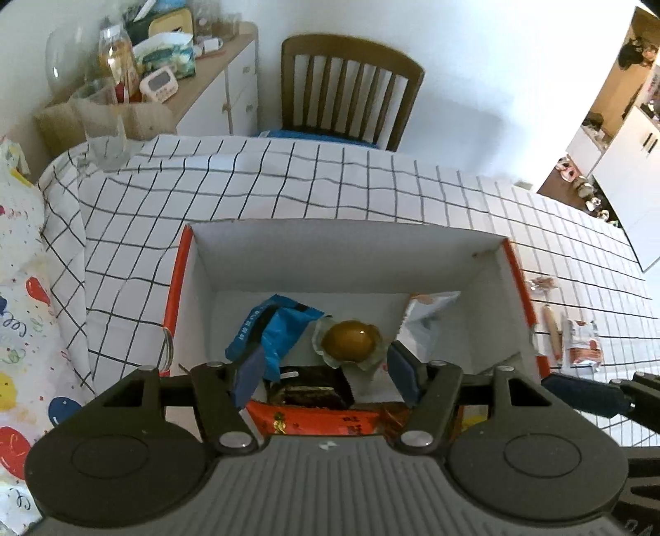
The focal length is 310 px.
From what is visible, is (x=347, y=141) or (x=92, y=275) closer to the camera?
(x=92, y=275)

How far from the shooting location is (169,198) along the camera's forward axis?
35.3cm

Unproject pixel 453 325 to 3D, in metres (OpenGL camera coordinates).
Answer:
(0.133, -0.052, -0.301)

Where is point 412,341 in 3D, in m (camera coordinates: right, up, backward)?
(0.072, -0.055, -0.247)

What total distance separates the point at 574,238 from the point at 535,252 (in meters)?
0.137

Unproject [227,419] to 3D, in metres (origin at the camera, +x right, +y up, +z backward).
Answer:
(-0.023, -0.034, -0.064)

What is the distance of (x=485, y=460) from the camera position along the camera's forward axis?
1.85 inches

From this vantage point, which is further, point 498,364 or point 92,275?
point 92,275

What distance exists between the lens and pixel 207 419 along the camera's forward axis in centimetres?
6.4

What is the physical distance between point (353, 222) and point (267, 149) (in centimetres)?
25.5

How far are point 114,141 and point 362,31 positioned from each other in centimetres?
76.4

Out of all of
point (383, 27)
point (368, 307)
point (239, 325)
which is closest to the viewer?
point (239, 325)

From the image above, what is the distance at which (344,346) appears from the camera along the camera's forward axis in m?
0.255

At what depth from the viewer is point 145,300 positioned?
28.0 cm

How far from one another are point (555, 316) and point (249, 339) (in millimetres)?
374

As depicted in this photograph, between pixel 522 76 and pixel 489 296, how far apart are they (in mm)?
984

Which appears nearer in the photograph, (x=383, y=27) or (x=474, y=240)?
(x=474, y=240)

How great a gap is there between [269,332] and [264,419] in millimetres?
71

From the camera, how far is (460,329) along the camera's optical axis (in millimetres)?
299

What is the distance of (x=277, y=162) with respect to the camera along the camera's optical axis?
0.396 meters

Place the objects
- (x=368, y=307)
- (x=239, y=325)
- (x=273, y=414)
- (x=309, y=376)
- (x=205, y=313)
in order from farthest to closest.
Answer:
1. (x=368, y=307)
2. (x=239, y=325)
3. (x=205, y=313)
4. (x=309, y=376)
5. (x=273, y=414)

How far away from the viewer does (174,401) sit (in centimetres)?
8.1

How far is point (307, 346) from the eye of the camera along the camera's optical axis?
271 millimetres
